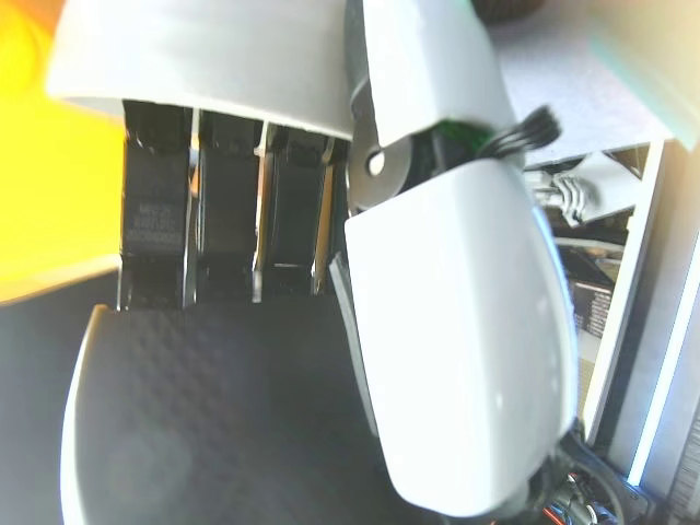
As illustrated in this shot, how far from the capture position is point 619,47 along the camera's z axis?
0.401 feet

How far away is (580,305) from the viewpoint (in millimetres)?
2506

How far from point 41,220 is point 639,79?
10.64 inches

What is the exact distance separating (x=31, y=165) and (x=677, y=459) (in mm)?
625

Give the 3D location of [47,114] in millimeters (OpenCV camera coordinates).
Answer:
(-150, -83, 162)

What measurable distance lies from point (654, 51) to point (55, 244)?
27.5 centimetres

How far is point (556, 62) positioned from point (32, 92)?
24.7 cm

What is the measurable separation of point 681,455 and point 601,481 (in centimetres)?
9.3

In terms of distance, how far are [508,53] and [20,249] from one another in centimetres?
24.3

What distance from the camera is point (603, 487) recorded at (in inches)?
15.36

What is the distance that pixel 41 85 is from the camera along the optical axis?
15.7cm

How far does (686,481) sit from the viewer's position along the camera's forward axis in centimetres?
36.5

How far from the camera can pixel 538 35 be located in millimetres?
140

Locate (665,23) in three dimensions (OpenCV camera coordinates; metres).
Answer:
(0.106, -0.088, 0.109)

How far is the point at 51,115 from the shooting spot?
0.540ft

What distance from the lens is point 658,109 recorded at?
12.7cm

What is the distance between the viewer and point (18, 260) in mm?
152

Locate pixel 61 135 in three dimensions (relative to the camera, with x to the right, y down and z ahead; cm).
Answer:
(-15.1, -7.7, 17.2)
